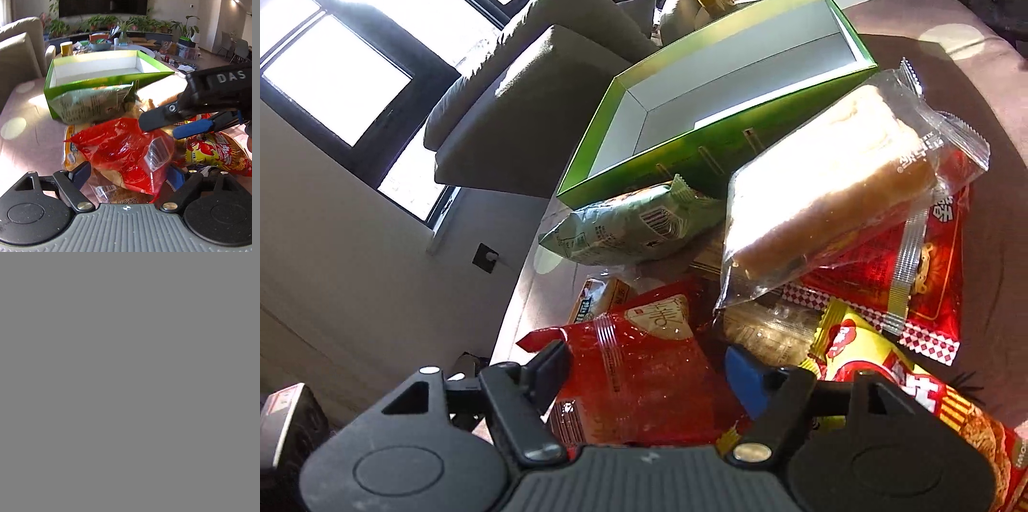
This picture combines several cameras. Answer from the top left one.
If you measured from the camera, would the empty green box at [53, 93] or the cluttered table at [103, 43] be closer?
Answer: the empty green box
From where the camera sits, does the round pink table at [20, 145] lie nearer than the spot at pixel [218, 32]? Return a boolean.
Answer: true
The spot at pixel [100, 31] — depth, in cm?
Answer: 206.0 centimeters
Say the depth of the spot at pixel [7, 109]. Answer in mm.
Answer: 294 millimeters
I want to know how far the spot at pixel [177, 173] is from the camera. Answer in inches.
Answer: 4.2 inches
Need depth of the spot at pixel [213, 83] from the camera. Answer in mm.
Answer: 74 millimeters
